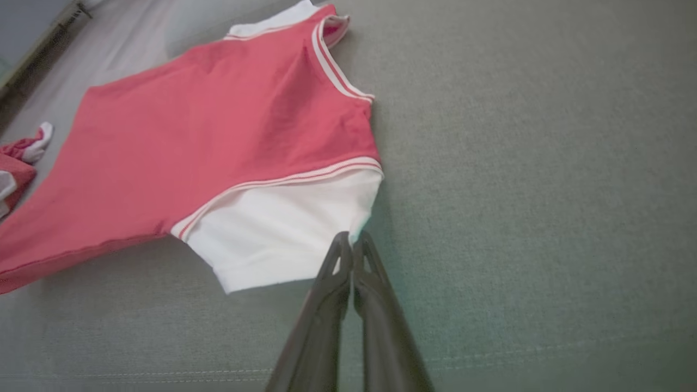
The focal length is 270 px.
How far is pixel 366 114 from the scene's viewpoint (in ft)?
0.744

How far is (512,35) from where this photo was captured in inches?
9.60

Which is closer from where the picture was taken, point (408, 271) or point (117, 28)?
point (408, 271)

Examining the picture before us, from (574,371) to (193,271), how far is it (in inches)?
10.97

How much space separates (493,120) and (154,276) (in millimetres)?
318

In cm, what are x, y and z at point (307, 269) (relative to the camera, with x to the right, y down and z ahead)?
(-2.2, 2.7, 14.2)

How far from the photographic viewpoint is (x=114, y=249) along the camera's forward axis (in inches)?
9.22

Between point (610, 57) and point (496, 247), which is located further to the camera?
point (610, 57)

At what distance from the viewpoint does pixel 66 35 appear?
218.1 cm

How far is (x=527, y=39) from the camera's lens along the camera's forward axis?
23.7 centimetres

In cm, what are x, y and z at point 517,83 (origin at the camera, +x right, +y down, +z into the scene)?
(14.0, -11.2, 21.9)

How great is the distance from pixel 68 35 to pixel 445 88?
11.514 feet

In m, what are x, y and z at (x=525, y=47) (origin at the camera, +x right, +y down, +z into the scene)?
(0.158, -0.153, 0.234)

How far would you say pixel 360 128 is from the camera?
0.718 ft

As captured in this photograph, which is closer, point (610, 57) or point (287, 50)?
point (610, 57)

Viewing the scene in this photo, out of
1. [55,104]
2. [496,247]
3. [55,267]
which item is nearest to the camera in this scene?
[496,247]

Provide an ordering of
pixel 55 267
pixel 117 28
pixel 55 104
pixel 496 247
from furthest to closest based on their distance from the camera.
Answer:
pixel 117 28 → pixel 55 104 → pixel 55 267 → pixel 496 247

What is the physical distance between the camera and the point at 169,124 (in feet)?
0.979

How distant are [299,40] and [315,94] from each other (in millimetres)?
97

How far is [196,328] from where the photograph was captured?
0.708 feet

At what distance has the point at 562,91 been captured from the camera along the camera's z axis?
0.677ft

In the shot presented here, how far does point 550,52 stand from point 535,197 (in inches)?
5.68

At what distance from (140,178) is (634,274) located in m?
0.407
